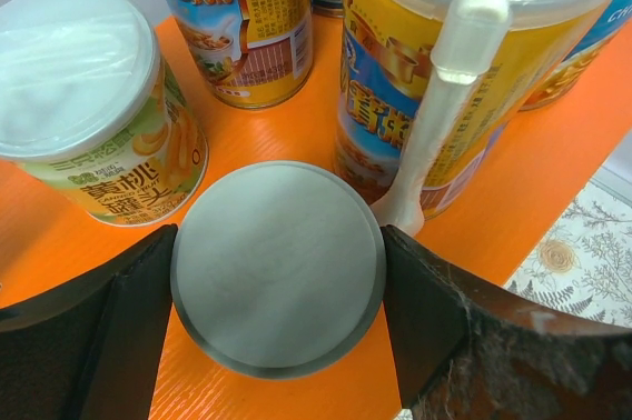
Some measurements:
Prompt: Relative to the gripper's fingertips, which is closer, the round translucent lid at <51, 75> or the round pale lid at <279, 252>?
Response: round pale lid

Prompt: What should the robot do to move the pale-lidded can at <67, 91> to where the round pale lid at <279, 252> is? Give the distances along the camera's left/right, up/down and forward/back. Report lengths in cm. No need to be exact. Use signs: + is right and up and forward.
Response: [7, -5, -2]

